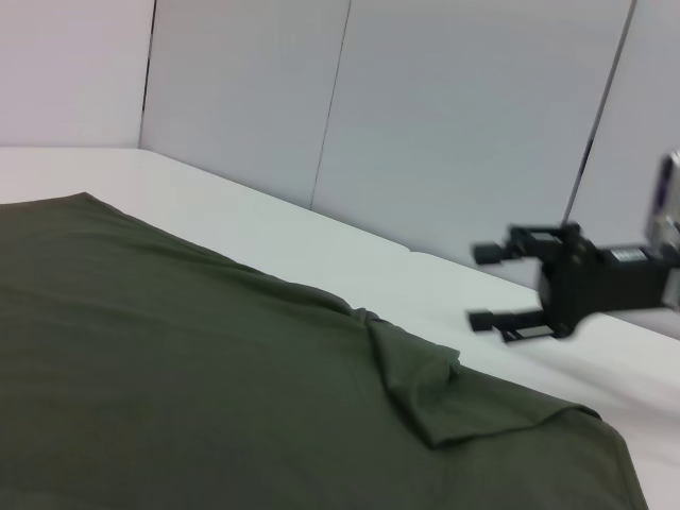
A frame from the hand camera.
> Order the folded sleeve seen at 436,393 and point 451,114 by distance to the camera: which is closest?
Going with the folded sleeve seen at 436,393.
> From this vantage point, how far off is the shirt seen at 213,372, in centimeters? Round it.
It's about 47 centimeters away.
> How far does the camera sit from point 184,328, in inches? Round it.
Close to 21 inches.
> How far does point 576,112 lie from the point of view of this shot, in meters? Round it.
Point 576,112 sits about 0.81 meters away.
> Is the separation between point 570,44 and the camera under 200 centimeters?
yes
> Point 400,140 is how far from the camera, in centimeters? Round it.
I'd say 93 centimeters.
